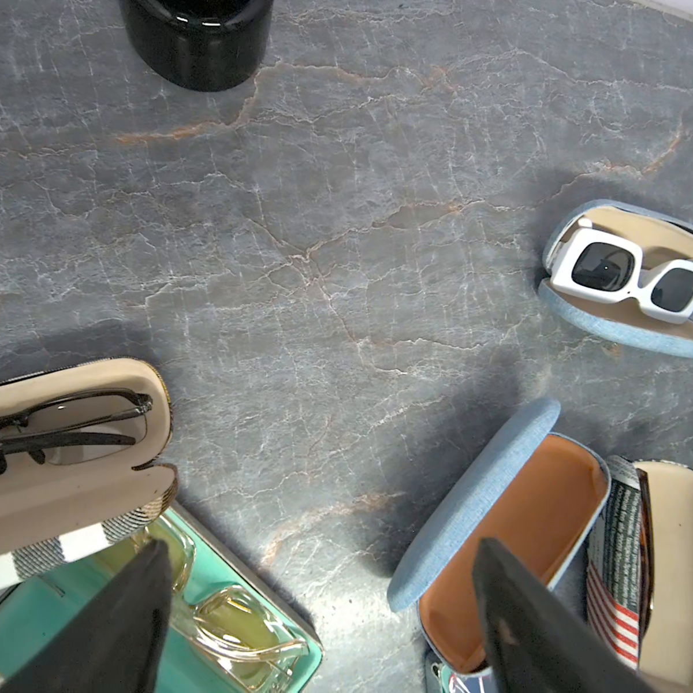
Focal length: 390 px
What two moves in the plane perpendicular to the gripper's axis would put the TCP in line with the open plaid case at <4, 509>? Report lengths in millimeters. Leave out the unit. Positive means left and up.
[156, -71]
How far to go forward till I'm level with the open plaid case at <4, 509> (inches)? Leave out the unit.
3.1
